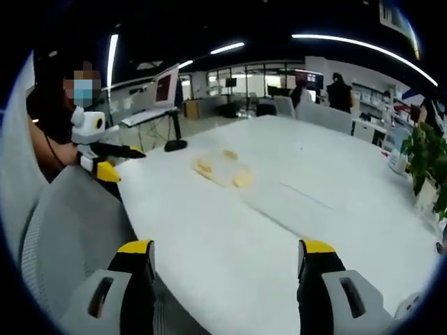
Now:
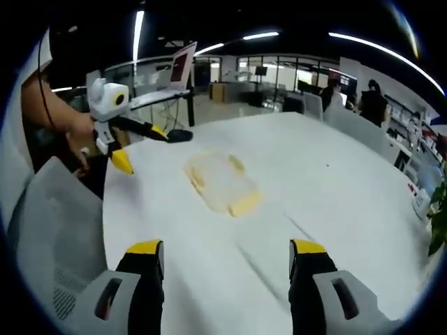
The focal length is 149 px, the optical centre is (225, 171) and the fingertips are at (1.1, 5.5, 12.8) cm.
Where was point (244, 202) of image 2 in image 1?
[244, 178]
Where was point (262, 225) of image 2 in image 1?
[263, 189]
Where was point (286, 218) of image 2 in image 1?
[280, 184]
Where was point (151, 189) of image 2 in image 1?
[167, 183]
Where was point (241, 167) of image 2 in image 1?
[235, 156]
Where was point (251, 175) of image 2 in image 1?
[244, 161]
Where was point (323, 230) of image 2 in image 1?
[312, 188]
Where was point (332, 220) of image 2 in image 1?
[318, 181]
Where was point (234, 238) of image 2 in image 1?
[243, 199]
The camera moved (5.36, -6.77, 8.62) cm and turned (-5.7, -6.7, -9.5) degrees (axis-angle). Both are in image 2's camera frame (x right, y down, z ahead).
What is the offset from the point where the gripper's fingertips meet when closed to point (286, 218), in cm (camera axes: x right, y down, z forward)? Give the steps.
In image 1: (280, 184)
Lens distortion: too large to triangulate
Depth by eye ≈ 24.2 cm
Right of the camera ≈ 11.0 cm
Down from the camera ≈ 8.5 cm
Offset = (right, down, depth) - fingertips = (11.0, 8.5, 24.2) - (1.1, 5.5, 12.8) = (9.9, 3.0, 11.4) cm
Is that point where the fingertips would close? no
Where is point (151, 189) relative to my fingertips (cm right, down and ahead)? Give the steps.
In image 1: (167, 183)
Lens distortion: too large to triangulate
Depth by eye ≈ 29.6 cm
Right of the camera ≈ -16.2 cm
Down from the camera ≈ 3.9 cm
Offset = (right, down, depth) - fingertips = (-16.2, 3.9, 29.6) - (1.1, 5.5, 12.8) = (-17.3, -1.6, 16.8) cm
Is that point where the fingertips would close? no
